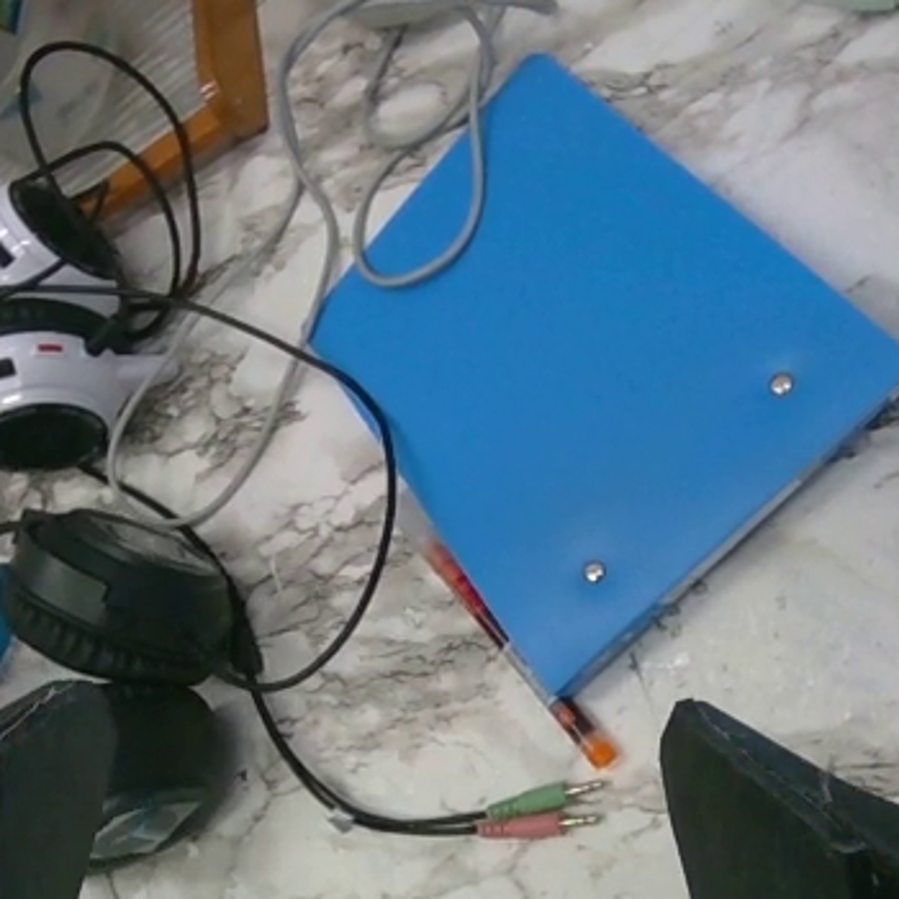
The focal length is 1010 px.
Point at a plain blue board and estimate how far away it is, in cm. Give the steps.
Pixel: (581, 404)
Edges: (422, 501), (732, 208)
Size in pixels = √((732 - 422)² + (501 - 208)²) = 427 px
Physical size ≈ 15.7 cm
Distance from the camera = focal length × physical size / size in pixels = 1010 × 15.7 / 427 = 37.1 cm
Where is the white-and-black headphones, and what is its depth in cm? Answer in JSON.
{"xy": [21, 381], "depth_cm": 47.0}
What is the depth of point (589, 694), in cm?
37.3
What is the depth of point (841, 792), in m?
0.10
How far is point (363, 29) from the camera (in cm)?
48.9
